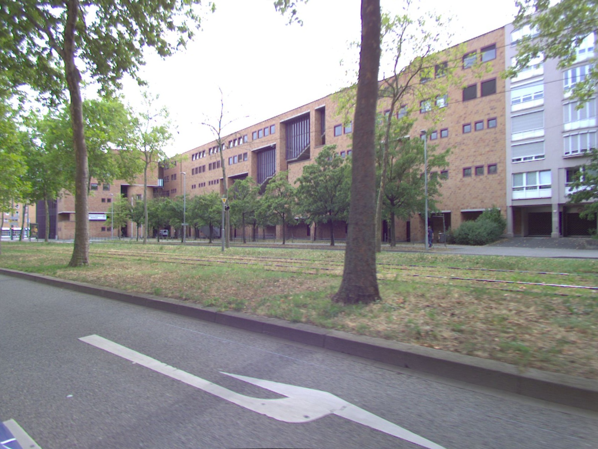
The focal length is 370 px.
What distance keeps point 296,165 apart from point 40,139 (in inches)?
1386

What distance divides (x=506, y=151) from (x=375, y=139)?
36.5 metres

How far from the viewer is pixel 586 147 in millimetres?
32287

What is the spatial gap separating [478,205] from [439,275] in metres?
30.6

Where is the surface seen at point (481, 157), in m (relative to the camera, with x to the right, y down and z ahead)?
(18.07, -6.48, 38.54)

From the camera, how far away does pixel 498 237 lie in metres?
34.9

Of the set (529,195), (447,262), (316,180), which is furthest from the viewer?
(529,195)

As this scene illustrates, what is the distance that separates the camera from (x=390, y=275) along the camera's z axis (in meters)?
11.0

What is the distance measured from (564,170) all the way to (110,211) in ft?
245

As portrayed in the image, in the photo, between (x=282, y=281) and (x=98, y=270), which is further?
(x=98, y=270)

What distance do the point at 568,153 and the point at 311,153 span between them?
3152 centimetres

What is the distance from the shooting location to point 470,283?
32.0 ft

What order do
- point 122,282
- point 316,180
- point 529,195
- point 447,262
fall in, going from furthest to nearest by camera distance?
point 529,195, point 316,180, point 447,262, point 122,282

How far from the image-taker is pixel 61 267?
523 inches

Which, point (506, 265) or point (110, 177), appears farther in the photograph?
point (110, 177)

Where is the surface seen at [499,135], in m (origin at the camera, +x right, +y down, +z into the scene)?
(19.23, -8.31, 37.37)

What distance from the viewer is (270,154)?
70.4 metres

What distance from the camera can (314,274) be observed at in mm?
11710

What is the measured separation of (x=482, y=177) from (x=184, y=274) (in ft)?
116

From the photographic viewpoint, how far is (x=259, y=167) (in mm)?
68713

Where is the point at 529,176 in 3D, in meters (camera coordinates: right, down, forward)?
(20.98, -4.32, 35.78)

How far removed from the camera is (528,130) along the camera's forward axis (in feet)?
117

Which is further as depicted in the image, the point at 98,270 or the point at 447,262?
the point at 447,262
